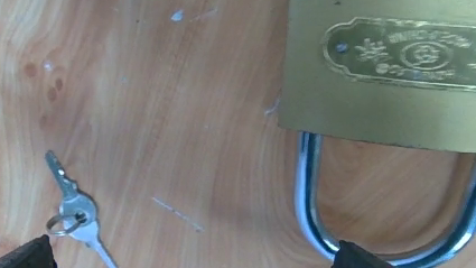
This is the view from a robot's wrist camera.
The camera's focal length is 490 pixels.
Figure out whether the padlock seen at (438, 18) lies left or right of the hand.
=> Right.
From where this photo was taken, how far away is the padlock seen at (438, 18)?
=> 11.2 cm.
